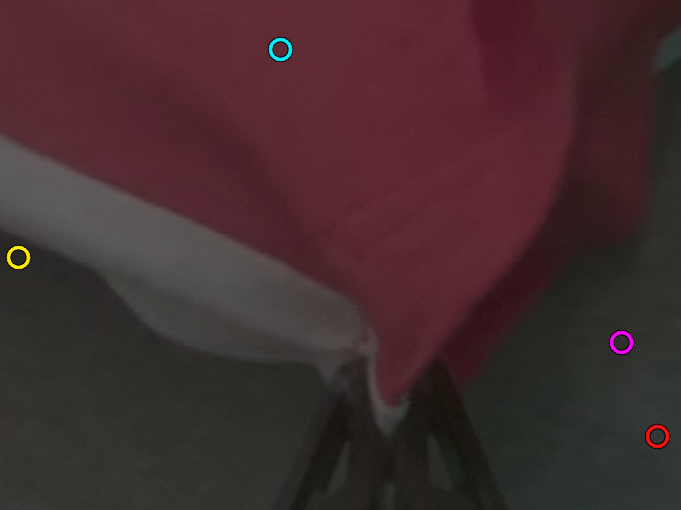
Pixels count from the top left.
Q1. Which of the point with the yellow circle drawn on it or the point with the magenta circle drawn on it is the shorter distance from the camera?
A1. point with the magenta circle drawn on it

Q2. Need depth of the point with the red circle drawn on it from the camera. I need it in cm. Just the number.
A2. 10.8

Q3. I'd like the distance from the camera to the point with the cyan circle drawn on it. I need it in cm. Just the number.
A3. 13.9

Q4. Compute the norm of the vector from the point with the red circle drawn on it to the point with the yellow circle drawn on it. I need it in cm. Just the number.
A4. 12.4

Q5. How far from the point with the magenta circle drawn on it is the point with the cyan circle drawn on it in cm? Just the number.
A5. 7.0

